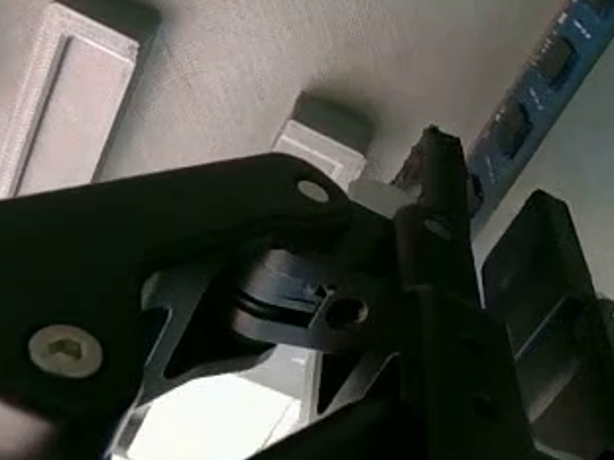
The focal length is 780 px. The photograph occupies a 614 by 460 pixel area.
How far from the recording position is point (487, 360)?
0.091 m

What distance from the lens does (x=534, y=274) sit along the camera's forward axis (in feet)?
0.438

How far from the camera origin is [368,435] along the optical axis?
0.271 ft

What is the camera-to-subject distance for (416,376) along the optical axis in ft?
0.281

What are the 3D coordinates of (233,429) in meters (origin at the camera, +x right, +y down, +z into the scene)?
(-0.020, 0.055, 0.220)

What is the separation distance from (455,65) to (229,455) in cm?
12.9

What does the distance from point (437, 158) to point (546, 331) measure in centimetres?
3.8

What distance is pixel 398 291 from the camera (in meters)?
0.105

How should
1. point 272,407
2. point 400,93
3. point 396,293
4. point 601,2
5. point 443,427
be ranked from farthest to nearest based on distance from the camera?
1. point 272,407
2. point 400,93
3. point 601,2
4. point 396,293
5. point 443,427

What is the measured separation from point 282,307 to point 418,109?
0.068 metres

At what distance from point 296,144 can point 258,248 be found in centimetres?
5.6

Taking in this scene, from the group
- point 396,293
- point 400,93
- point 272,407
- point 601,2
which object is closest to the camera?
point 396,293

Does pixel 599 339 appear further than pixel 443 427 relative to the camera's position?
Yes

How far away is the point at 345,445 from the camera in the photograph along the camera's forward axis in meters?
0.080

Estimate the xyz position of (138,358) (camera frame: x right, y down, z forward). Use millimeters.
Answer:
(-16, 13, 79)

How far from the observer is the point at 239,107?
166 millimetres

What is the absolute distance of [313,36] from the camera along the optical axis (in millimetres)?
157

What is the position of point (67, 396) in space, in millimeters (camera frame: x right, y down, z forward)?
(-21, 15, 72)

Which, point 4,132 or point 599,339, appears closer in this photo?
point 599,339

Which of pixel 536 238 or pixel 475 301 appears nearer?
pixel 475 301

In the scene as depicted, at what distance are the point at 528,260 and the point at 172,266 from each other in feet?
0.230

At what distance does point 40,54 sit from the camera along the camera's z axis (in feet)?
0.500
